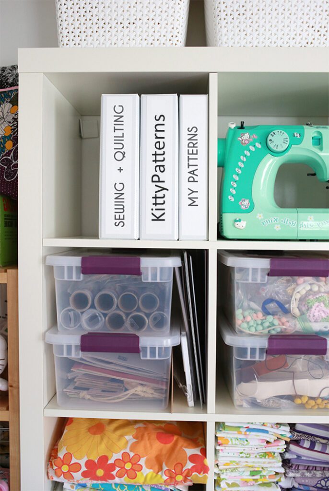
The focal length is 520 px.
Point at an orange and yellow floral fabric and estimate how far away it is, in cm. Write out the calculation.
Position in the image: (129, 453)
Edges: (52, 451), (204, 453)
Span in the image = sqrt((204 - 52)^2 + (453 - 451)^2) = 152 px
True span: about 31.5 cm
Depth = focal length * true span / span in the image = 520 * 31.5 / 152 = 107.8 cm
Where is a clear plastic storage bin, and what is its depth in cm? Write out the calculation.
Position in the image: (113, 292)
Edges: (56, 289), (170, 297)
Span in the image = sqrt((170 - 56)^2 + (297 - 289)^2) = 114 px
True span: about 23.9 cm
Depth = focal length * true span / span in the image = 520 * 23.9 / 114 = 109.0 cm
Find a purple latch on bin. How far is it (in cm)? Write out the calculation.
Position in the image: (110, 265)
Edges: (81, 264), (140, 265)
Span in the image = sqrt((140 - 81)^2 + (265 - 264)^2) = 59 px
True span: about 12.0 cm
Depth = focal length * true span / span in the image = 520 * 12.0 / 59 = 105.8 cm
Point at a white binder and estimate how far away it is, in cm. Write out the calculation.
Position in the image: (120, 167)
Edges: (119, 238), (120, 94)
Span in the image = sqrt((120 - 119)^2 + (238 - 94)^2) = 144 px
True span: about 29.0 cm
Depth = focal length * true span / span in the image = 520 * 29.0 / 144 = 104.7 cm
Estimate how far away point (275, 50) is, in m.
1.03
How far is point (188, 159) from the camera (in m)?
1.05
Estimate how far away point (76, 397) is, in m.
1.10
